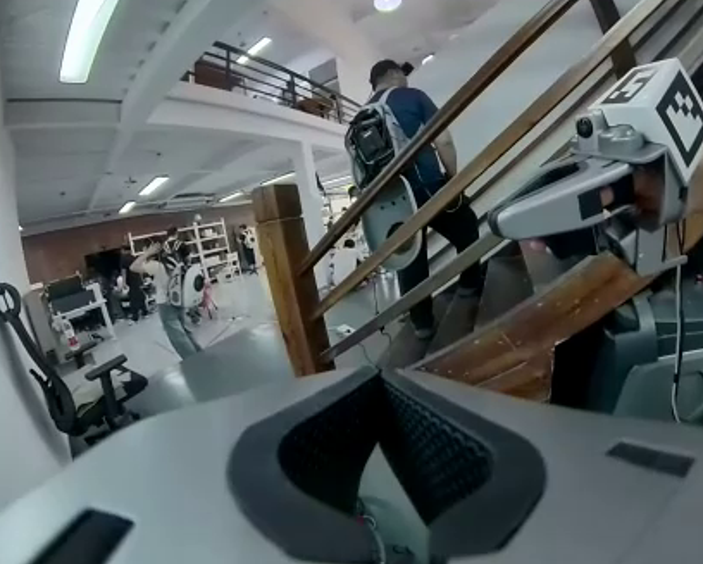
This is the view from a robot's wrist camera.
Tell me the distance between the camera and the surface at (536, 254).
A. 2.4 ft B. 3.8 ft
B.

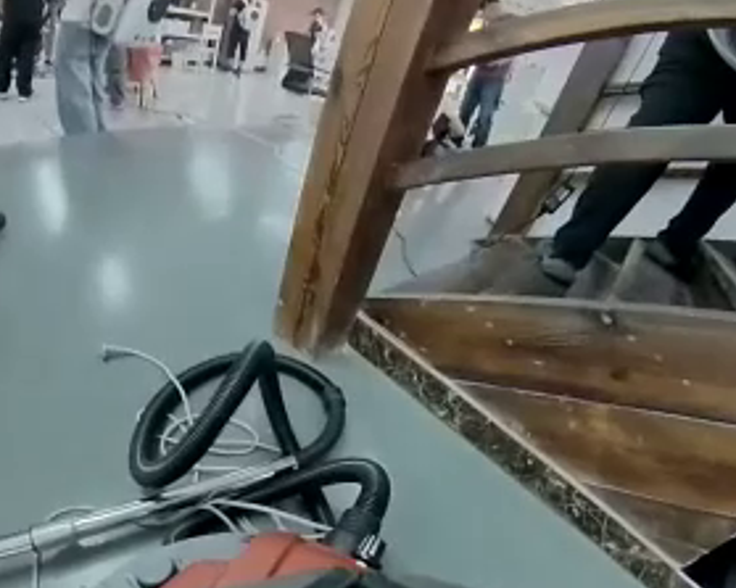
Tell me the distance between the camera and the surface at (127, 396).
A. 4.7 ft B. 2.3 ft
B.

